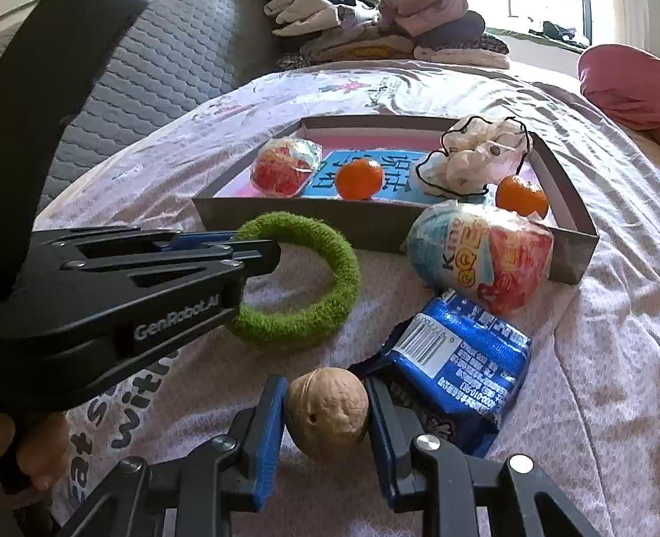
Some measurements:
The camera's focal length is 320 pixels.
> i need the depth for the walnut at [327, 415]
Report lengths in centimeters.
I'd estimate 9.1 cm.
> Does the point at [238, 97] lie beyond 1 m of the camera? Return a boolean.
False
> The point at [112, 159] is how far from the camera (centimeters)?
It's about 56.4 cm away.
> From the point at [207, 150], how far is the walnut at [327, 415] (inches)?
I'd say 18.1 in.
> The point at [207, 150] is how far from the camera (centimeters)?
Around 43.8 cm.
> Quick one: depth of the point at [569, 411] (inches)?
It's about 4.0 in away.
